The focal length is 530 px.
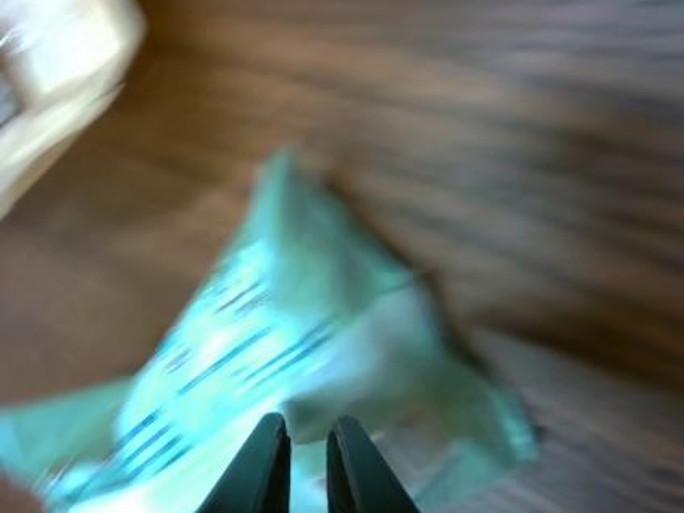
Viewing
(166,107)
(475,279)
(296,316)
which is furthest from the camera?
(166,107)

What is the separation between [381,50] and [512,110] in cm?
3.2

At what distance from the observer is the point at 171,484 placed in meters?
0.106

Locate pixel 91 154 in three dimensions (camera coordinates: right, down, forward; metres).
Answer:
(-0.079, -0.032, 0.158)

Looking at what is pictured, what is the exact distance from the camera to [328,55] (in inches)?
4.82

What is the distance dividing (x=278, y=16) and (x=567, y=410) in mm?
112

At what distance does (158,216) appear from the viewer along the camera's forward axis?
0.152 m

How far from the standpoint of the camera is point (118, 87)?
14.9 cm

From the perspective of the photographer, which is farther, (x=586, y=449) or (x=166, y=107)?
(x=166, y=107)

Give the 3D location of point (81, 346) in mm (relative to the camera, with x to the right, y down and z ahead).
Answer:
(-91, 31, 177)

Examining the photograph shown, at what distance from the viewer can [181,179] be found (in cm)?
14.6

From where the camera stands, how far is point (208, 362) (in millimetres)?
100

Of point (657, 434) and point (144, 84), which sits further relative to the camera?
point (144, 84)

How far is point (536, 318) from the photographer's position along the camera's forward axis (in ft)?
0.377

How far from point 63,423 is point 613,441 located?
0.130 metres

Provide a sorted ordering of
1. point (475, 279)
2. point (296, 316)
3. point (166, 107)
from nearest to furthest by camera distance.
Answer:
1. point (296, 316)
2. point (475, 279)
3. point (166, 107)

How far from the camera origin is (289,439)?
3.67 inches

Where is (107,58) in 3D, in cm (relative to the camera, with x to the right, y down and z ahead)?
(-5.2, -4.4, 11.2)

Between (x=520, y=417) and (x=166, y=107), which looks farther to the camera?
(x=166, y=107)

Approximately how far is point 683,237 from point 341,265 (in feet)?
0.211

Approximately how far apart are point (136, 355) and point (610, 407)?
134 mm

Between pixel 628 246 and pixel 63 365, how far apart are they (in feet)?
0.588

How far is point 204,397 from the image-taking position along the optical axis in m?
0.101
